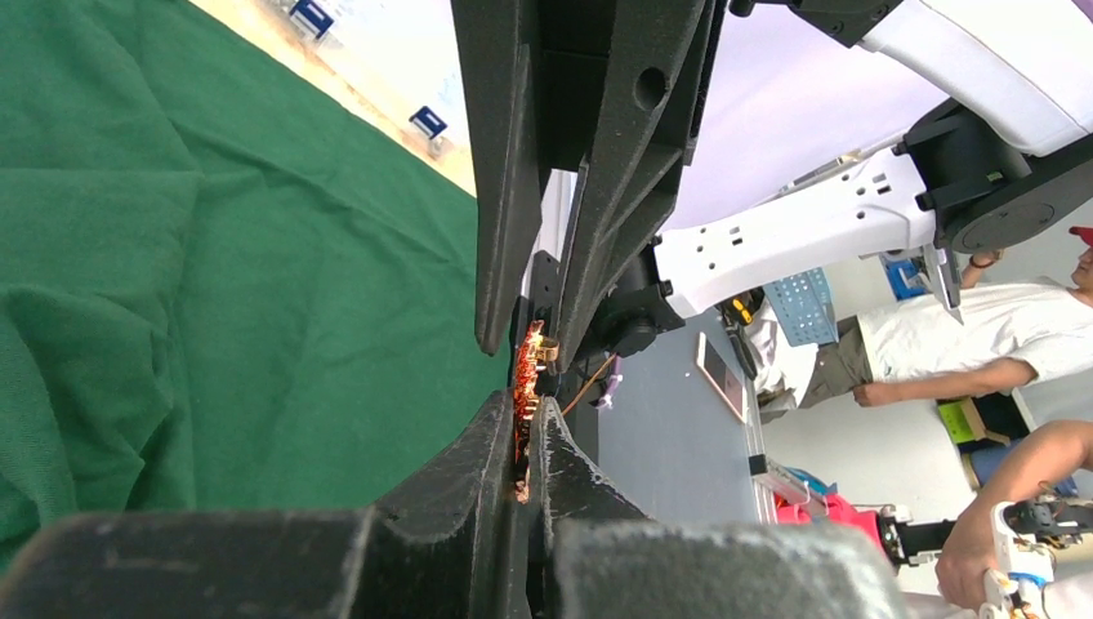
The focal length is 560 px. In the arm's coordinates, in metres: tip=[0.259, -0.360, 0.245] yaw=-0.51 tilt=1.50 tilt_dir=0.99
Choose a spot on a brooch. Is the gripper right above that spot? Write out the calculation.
Brooch: pixel (526, 373)
Where the gripper would land: (202, 543)
Gap right in the image ≈ -0.007 m (measured parallel to the ground, though from here the point appears right of the landing spot)
Gap up in the image ≈ 0.004 m
Image right, in the arm's axes = (cos(yaw), sin(yaw)) = (cos(-0.51), sin(-0.51)) = (0.873, -0.488)
Image up, in the arm's axes = (-sin(yaw), cos(yaw)) = (0.488, 0.873)
Move = gap right × image right + gap up × image up = -0.007 × (0.873, -0.488) + 0.004 × (0.488, 0.873) = (-0.004, 0.007) m
Goal = tip + move = (0.259, -0.360) + (-0.004, 0.007) = (0.255, -0.353) m
Length of the move = √((-0.004)² + 0.007²) = 0.008 m
Lined up (within 0.02 m)? 0.008 < 0.02, so yes
